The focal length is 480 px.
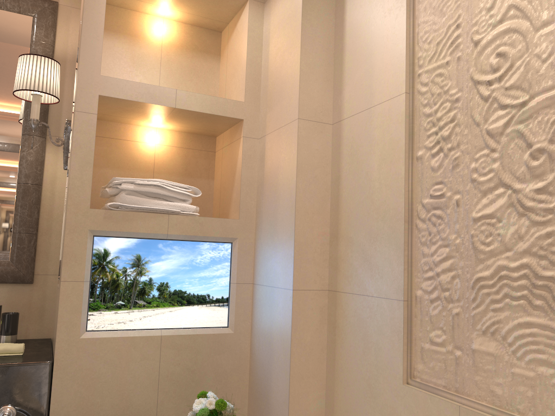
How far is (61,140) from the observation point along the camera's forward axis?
6.60 feet

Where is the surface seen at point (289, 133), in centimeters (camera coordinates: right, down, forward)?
(5, -29, 187)

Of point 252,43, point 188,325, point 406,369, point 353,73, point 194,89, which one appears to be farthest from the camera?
point 194,89

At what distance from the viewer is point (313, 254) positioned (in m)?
1.79

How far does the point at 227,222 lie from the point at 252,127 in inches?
17.4

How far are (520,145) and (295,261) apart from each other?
2.86 ft

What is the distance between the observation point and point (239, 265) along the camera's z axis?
206 cm

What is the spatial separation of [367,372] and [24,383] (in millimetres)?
1179

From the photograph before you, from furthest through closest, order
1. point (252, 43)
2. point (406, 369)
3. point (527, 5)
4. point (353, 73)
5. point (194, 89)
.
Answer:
1. point (194, 89)
2. point (252, 43)
3. point (353, 73)
4. point (406, 369)
5. point (527, 5)

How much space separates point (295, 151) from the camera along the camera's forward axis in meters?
1.81

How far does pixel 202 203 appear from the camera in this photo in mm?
2399

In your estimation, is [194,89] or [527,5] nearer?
[527,5]

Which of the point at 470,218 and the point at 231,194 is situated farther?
the point at 231,194

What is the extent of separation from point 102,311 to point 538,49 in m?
1.64

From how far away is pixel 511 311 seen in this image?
3.71 ft

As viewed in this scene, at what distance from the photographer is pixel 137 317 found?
1.88 meters

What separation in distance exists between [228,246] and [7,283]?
3.20 ft

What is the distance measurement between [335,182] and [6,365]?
1328mm

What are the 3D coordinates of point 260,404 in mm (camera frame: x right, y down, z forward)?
(-68, 784, 1912)

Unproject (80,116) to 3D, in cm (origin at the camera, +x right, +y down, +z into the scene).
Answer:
(-75, -35, 183)

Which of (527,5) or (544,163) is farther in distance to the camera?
(527,5)

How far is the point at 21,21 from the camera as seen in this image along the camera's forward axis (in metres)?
2.20

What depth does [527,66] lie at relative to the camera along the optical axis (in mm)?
1140
